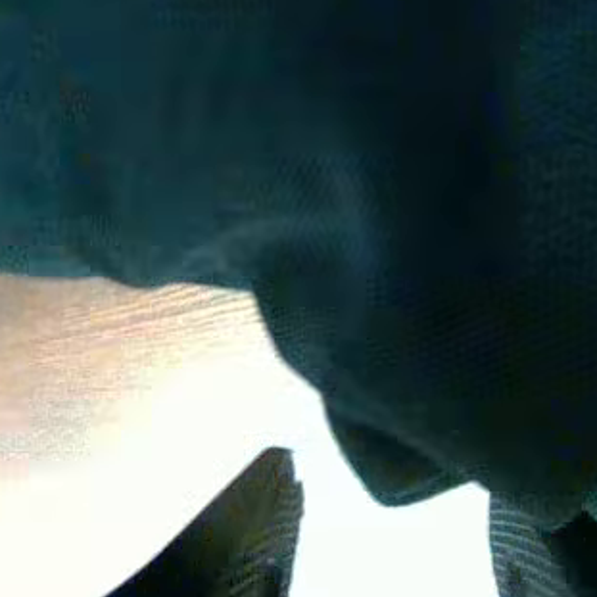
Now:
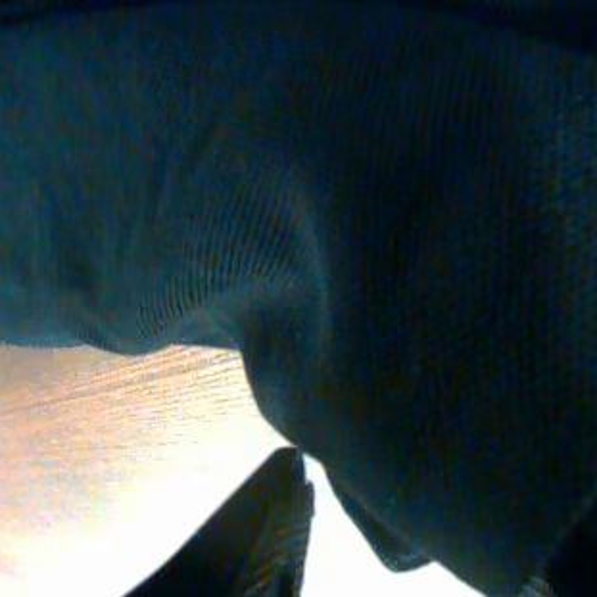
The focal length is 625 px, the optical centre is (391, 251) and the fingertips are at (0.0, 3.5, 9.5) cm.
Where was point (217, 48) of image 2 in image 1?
out of view
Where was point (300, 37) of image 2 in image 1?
out of view
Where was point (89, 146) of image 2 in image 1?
[105, 63]
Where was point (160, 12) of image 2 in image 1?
out of view
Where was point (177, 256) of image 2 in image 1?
[202, 187]
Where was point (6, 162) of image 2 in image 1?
[15, 81]
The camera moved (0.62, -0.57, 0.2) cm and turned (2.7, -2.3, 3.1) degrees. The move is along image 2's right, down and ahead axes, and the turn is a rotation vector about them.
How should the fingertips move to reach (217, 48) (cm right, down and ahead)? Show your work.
Same point in image 1: out of view, so can't triangulate
Depth ≈ 8.9 cm
Right of the camera = (x - centre x) × depth / focal length = (217 - 391) × 8.9 / 625 = -2.5 cm
Down from the camera = (y - centre y) × depth / focal length = (48 - 251) × 8.9 / 625 = -2.9 cm
Offset = (right, down, depth) - fingertips = (-2.5, -2.9, 8.9) - (0.0, 3.5, 9.5) = (-2.5, -6.4, -0.6) cm
Would the fingertips close on that exact spot? no
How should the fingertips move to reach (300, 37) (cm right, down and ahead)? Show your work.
Same point in image 1: out of view, so can't triangulate
Depth ≈ 8.4 cm
Right of the camera = (x - centre x) × depth / focal length = (300 - 391) × 8.4 / 625 = -1.2 cm
Down from the camera = (y - centre y) × depth / focal length = (37 - 251) × 8.4 / 625 = -2.9 cm
Offset = (right, down, depth) - fingertips = (-1.2, -2.9, 8.4) - (0.0, 3.5, 9.5) = (-1.2, -6.4, -1.1) cm
Would the fingertips close on that exact spot? no
